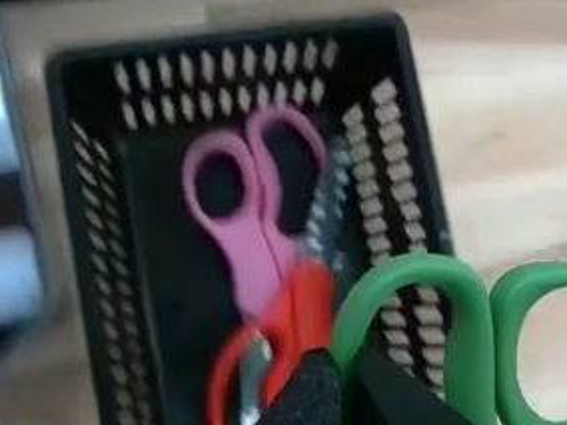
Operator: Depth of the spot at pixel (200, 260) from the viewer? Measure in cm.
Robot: 23.8
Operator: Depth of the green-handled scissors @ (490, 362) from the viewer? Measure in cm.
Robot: 11.4
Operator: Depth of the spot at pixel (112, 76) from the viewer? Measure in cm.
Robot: 20.6
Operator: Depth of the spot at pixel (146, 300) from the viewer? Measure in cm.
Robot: 23.1
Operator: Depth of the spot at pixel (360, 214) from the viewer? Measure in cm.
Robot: 24.4
